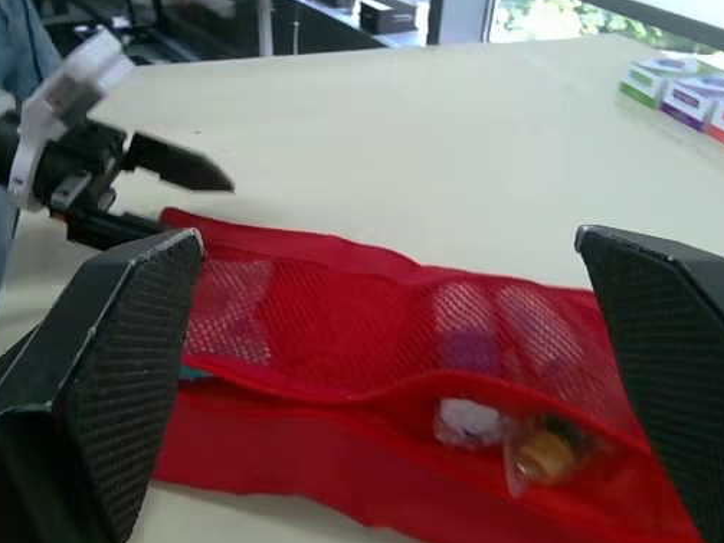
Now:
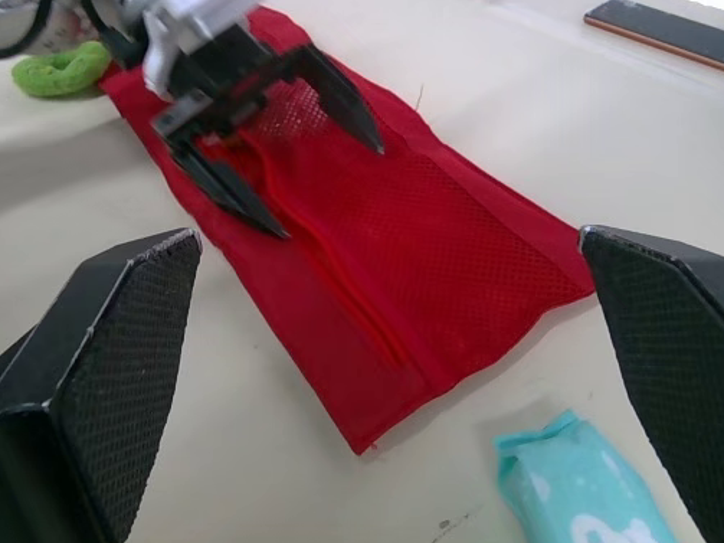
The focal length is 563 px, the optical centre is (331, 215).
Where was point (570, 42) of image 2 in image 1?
out of view
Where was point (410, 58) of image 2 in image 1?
hidden
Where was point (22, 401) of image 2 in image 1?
on the gripper
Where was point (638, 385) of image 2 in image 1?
on the gripper
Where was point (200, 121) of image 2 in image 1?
moved
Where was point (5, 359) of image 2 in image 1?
on the gripper
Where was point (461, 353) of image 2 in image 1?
out of view
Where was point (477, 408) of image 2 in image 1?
out of view
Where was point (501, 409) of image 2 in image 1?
out of view
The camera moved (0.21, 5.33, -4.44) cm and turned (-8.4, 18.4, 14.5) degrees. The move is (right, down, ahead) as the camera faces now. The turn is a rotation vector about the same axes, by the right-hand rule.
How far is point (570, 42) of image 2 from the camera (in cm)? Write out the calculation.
In image 1: out of view, so can't triangulate
Depth by eye: about 50.8 cm
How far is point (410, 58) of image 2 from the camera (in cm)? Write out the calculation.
In image 1: hidden, so can't triangulate
Depth by eye: about 47.6 cm
